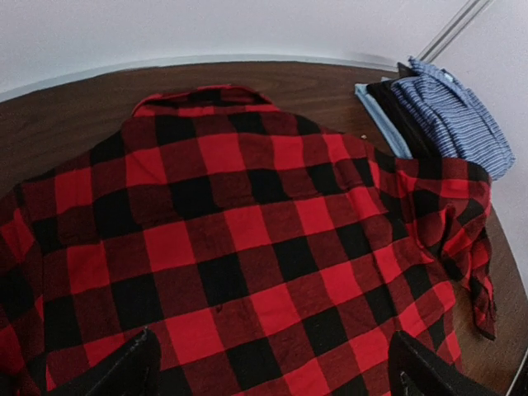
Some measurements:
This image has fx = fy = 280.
the cloth at column 450, row 113 lateral position vs fingertips	Right by 0.262 m
tool tip to the sleeve at column 440, row 195	0.295 m
Wrist-cam up/down from the gripper axis toward the cloth at column 450, row 113	Up
the cloth at column 450, row 113 along-axis distance ahead of gripper	0.305 m
